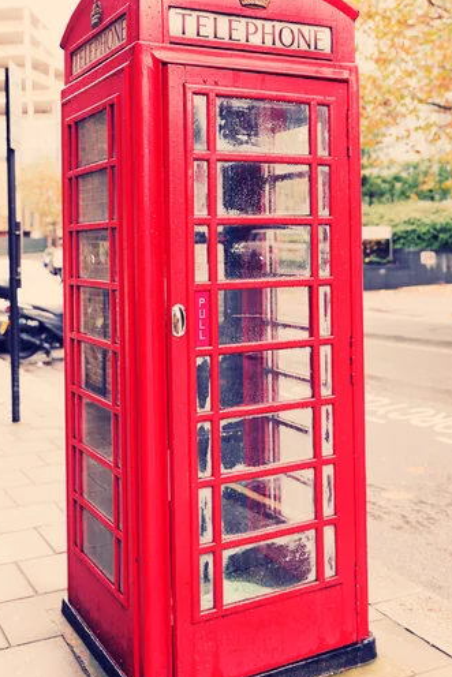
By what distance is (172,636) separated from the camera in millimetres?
2988

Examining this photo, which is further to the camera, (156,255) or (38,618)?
(38,618)

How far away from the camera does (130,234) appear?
290cm

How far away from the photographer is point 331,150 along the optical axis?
3.15 metres

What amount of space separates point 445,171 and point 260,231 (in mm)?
32053

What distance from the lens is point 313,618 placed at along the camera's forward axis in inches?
129

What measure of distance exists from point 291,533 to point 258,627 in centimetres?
36

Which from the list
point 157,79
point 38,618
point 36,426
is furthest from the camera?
point 36,426

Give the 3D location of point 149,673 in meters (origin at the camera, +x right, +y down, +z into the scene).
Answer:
(-0.27, 1.17, 2.97)

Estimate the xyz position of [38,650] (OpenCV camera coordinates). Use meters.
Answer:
(-0.77, 1.28, 3.49)

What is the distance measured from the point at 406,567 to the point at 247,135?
2721 millimetres

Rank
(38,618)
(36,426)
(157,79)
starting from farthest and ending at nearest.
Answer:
(36,426) → (38,618) → (157,79)

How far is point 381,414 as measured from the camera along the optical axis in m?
8.53

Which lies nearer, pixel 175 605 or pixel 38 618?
pixel 175 605

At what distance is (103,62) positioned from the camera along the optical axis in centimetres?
314

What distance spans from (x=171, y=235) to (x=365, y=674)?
186 cm

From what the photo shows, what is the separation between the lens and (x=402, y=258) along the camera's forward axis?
3008 centimetres

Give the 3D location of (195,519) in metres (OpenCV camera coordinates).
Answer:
(-0.11, 0.64, 2.99)

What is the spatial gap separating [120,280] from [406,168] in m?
33.4

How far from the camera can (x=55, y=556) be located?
459 centimetres

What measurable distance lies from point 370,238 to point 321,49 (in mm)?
27112

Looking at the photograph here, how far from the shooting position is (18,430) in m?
7.67

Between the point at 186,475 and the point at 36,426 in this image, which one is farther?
the point at 36,426
